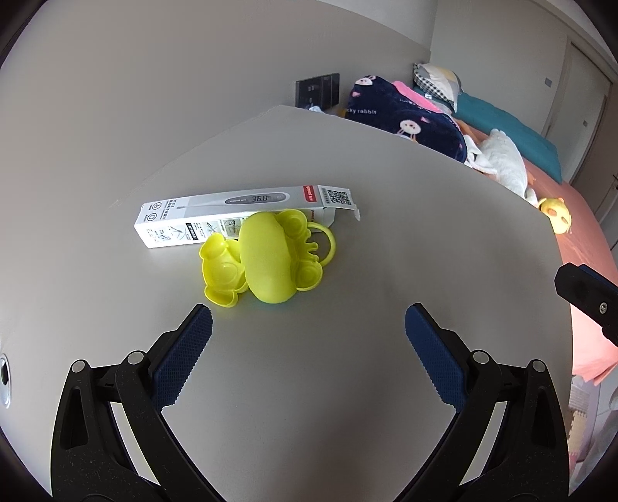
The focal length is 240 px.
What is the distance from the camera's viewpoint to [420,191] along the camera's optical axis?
22.1cm

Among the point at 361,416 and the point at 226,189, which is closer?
the point at 361,416

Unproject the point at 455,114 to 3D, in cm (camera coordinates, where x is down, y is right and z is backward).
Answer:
(-92.0, 102.2, -126.1)

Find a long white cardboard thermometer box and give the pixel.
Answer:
[247,214]

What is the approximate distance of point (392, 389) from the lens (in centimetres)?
10.9

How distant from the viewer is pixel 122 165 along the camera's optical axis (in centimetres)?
18.6

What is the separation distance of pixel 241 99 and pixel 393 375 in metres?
0.366

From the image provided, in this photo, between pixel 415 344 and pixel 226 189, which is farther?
pixel 226 189

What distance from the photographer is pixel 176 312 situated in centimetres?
13.1

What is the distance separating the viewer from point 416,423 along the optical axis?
0.095 m

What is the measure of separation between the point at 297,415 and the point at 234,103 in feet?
1.171

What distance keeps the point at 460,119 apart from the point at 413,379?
172.1 centimetres

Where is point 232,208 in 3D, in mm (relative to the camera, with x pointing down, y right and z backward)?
(-25, -52, -153)

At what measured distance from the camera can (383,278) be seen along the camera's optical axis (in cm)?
15.5

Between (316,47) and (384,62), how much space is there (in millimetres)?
543

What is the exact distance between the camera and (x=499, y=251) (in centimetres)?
17.6

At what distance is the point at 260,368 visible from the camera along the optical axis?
4.54 inches

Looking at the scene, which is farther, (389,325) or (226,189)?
(226,189)

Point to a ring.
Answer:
(267, 263)
